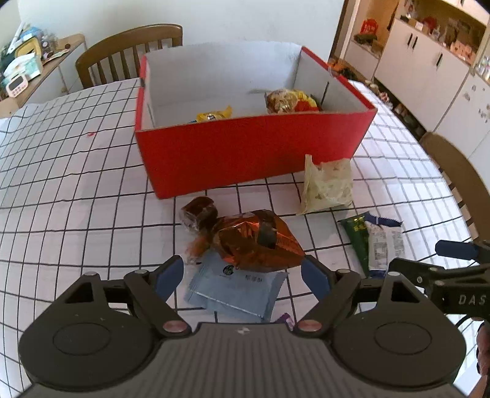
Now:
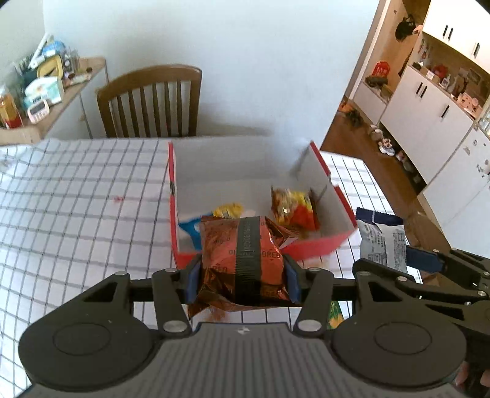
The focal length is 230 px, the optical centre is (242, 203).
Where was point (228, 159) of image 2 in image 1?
[210, 70]
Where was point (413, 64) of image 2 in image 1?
[401, 17]
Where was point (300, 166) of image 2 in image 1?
[295, 75]
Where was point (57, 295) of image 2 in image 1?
[20, 249]
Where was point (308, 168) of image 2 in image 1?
[304, 73]
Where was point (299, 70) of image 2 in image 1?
[284, 20]
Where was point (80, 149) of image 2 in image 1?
[56, 105]
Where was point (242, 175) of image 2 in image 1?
[229, 91]
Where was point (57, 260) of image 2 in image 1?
[23, 209]
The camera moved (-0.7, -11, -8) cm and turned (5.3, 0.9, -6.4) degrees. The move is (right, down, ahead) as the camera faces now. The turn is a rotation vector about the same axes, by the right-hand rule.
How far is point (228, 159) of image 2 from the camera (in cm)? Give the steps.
Match in image 1: (210, 70)
Lens distortion: too large to triangulate
Depth by eye ≈ 43.4 cm
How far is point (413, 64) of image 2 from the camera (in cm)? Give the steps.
Match in image 1: (401, 17)
Lens distortion: too large to triangulate
Depth by eye ≈ 151.8 cm
